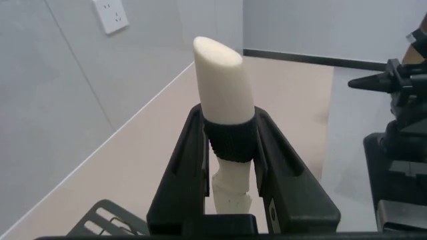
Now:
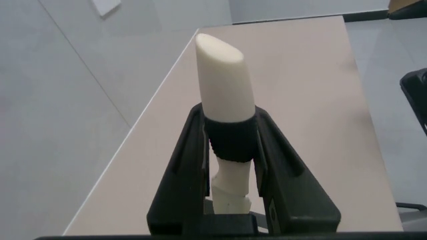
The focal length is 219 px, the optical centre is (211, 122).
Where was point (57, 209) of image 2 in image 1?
[28, 189]
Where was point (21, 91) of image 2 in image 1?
[21, 87]
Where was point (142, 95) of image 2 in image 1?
[132, 104]
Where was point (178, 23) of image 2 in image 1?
[183, 46]
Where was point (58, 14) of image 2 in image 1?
[68, 29]
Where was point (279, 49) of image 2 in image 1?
[268, 85]
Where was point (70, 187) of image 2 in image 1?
[45, 172]
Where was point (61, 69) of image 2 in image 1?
[60, 73]
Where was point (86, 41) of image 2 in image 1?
[88, 53]
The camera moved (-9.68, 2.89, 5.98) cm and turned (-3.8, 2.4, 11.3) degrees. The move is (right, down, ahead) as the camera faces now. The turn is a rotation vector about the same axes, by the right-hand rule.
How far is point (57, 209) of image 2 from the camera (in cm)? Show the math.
Match in image 1: (28, 189)
Lens distortion: small
Corrected for the turn = (28, 189) rotated by (3.8, -2.4, -11.3) degrees = (32, 211)
Disparity in x = 32 - 57 = -25 px
Pixels from centre = 32 - 211 = -179 px
Depth = (focal length * move right - pixels from centre * move ahead) / disparity = (219 * (-9.68) - (-179) * 5.98) / (-25) = (-2119.92 - (-1070.42)) / (-25) = -1049.5 / (-25) = 42.0 cm
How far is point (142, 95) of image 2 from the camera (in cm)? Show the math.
Match in image 1: (132, 104)
Lens distortion: small
Corrected for the turn = (132, 104) rotated by (3.8, -2.4, -11.3) degrees = (118, 106)
Disparity in x = 118 - 142 = -24 px
Pixels from centre = 118 - 211 = -93 px
Depth = (focal length * move right - pixels from centre * move ahead) / disparity = (219 * (-9.68) - (-93) * 5.98) / (-24) = (-2119.92 - (-556.14)) / (-24) = -1563.78 / (-24) = 65.2 cm
